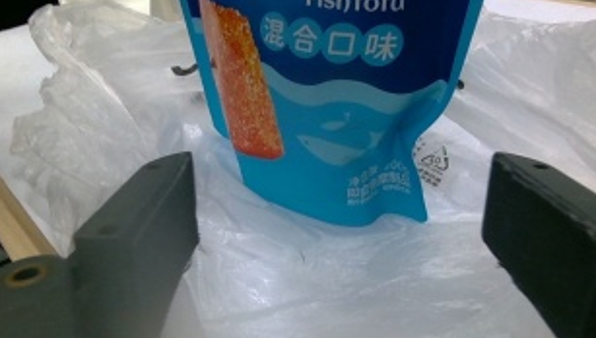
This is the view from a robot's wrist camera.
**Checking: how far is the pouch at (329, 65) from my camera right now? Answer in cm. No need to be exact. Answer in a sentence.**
The pouch at (329, 65) is at a depth of 17 centimeters.

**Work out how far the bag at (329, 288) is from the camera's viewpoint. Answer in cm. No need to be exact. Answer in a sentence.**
The z-distance from the camera to the bag at (329, 288) is 19 centimeters.

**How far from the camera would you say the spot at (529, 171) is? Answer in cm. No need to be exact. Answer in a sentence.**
The range from the camera to the spot at (529, 171) is 9 centimeters.

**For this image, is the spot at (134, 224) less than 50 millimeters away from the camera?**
No.

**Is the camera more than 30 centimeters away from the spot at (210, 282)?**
No.

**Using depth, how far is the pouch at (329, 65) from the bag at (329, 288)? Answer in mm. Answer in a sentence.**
The segment joining the pouch at (329, 65) and the bag at (329, 288) has a length of 100 millimeters.

